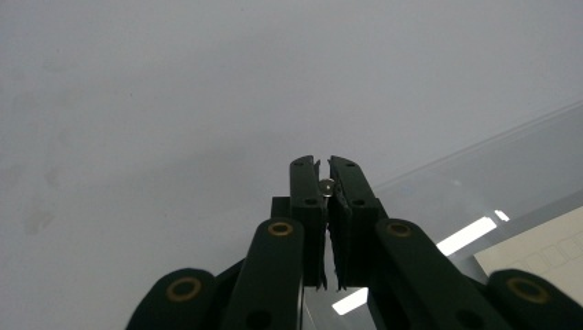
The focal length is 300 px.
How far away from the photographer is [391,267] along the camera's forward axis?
6.4 cm

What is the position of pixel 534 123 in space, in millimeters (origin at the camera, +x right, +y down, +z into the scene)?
(147, -26, 180)

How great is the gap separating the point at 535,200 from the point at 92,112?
24.9 cm

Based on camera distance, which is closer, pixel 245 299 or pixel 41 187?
pixel 245 299

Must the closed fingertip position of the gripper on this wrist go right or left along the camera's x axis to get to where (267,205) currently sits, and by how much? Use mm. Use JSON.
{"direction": "left", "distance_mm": 22}

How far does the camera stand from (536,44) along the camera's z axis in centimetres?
20.3

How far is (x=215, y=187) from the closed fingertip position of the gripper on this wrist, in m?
0.063

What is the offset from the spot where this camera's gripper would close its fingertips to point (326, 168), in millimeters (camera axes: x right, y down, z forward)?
(9, -6, 48)

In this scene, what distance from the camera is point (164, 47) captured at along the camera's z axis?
18.5cm

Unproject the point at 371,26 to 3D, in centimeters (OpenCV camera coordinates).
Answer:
(5.4, -9.3, 20.0)

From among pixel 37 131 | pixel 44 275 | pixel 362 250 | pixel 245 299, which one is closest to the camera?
pixel 245 299

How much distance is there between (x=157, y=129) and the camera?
0.163m

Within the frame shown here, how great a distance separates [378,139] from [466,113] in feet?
0.196

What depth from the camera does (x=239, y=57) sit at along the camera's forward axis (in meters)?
0.185

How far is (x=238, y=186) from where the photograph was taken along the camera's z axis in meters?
0.154

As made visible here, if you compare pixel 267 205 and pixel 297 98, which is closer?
pixel 267 205

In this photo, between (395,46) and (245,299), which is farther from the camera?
(395,46)

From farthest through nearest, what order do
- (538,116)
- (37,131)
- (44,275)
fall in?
(538,116)
(37,131)
(44,275)

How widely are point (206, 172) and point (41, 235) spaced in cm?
8.1

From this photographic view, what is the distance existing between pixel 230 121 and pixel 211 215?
0.175 ft

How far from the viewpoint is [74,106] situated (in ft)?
0.544

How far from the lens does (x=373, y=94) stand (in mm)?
180

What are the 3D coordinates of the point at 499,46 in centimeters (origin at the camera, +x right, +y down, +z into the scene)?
(14.1, -8.1, 20.1)

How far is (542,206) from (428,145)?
0.068 meters

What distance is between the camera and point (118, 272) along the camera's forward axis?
136 millimetres

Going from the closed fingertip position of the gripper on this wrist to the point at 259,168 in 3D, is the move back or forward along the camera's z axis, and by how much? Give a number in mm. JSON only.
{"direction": "forward", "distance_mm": 45}

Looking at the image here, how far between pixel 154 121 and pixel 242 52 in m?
0.068
